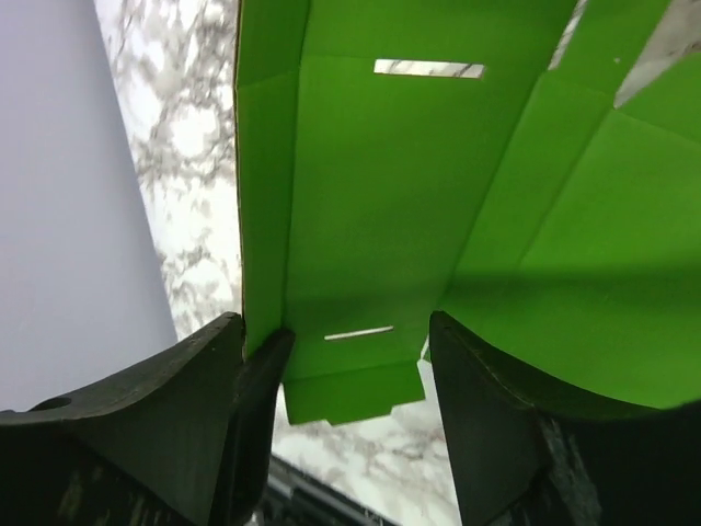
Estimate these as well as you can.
To grab the paper box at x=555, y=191, do I steer left or right? Reply in plain English.
Answer: Measured against the claw, the paper box lies right.
Give the along-axis distance from the fingertip plane to the paper box. Round it. Reply in plain English.
Answer: The approach-axis offset between the TCP and the paper box is 2 inches.
